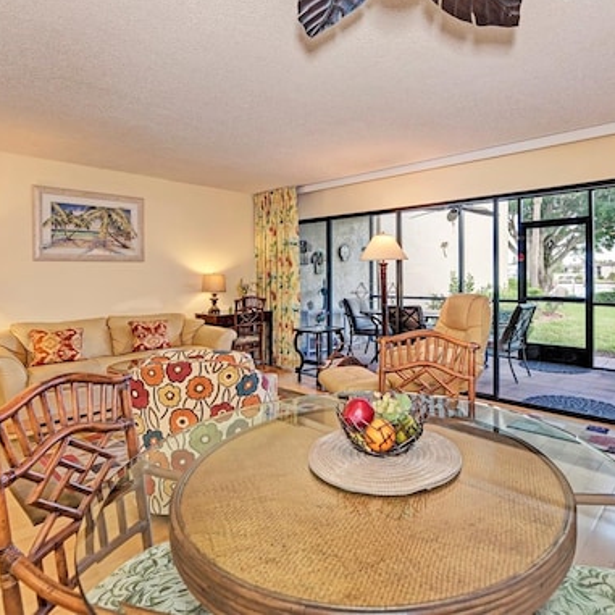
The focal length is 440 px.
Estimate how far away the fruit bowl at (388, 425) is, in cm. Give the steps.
Opposite edges: (337, 414), (428, 414)
True size ≈ 25.6 cm
Size in pixels = 428 - 337 = 91 px
Depth = focal length × true size / size in pixels = 440 × 25.6 / 91 = 123.8 cm
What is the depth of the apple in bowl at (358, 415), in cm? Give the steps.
Opposite edges: (359, 396), (359, 430)
True size ≈ 9.7 cm
Size in pixels = 430 - 396 = 34 px
Depth = focal length × true size / size in pixels = 440 × 9.7 / 34 = 125.5 cm
